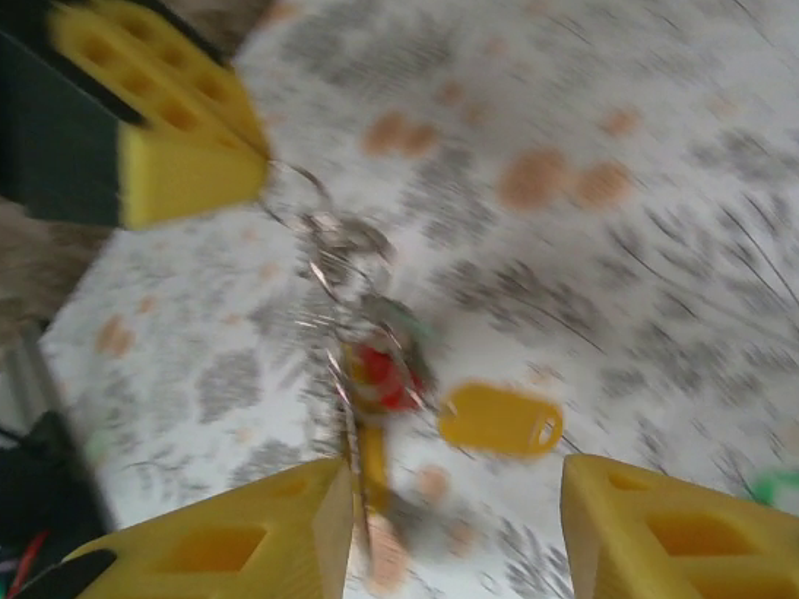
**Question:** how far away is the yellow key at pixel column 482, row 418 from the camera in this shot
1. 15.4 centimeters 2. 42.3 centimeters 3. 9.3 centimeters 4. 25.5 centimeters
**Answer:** 4. 25.5 centimeters

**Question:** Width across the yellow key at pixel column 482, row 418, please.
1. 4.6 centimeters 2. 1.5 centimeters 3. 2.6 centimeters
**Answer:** 3. 2.6 centimeters

